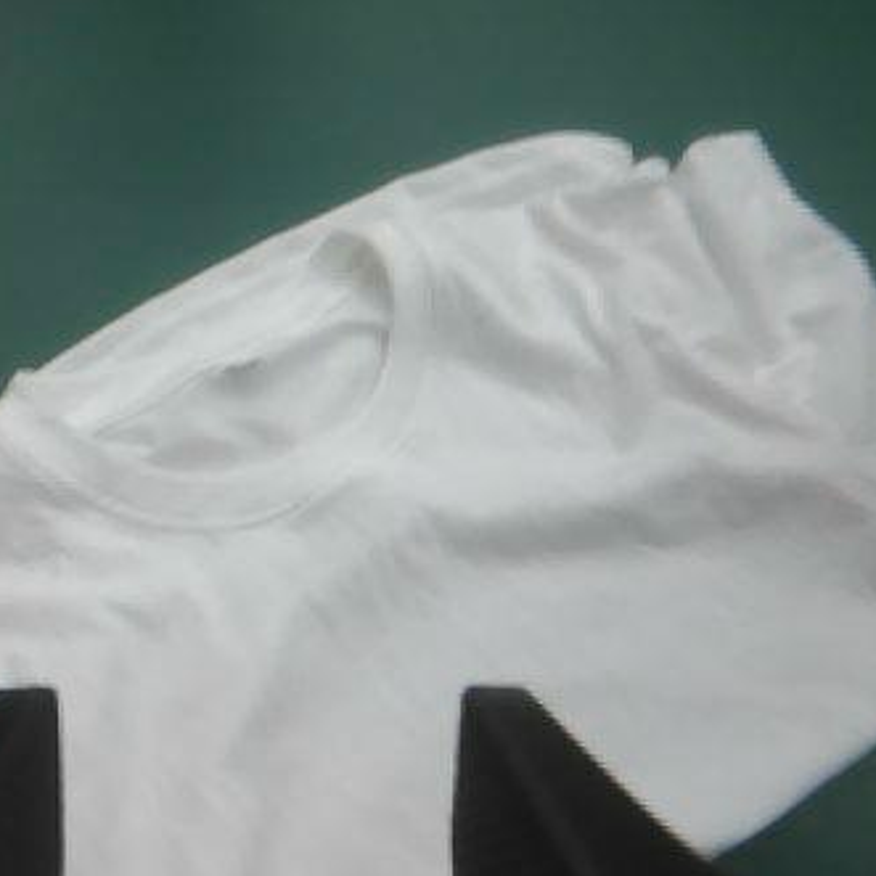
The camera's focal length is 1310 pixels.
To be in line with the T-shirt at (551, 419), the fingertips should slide 12.4 cm right.
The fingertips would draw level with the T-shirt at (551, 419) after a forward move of 40.7 cm.
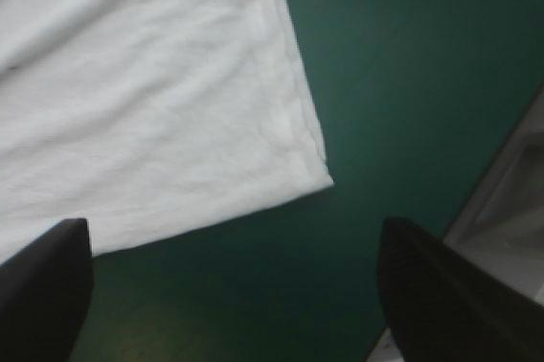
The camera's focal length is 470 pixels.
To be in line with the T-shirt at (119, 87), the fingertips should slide 6.8 cm left.
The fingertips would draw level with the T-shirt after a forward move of 17.1 cm.
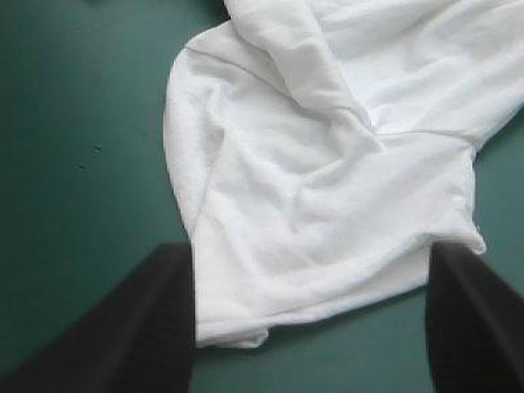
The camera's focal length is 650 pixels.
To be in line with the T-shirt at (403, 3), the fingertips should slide 6.0 cm right.
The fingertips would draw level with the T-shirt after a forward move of 30.1 cm.
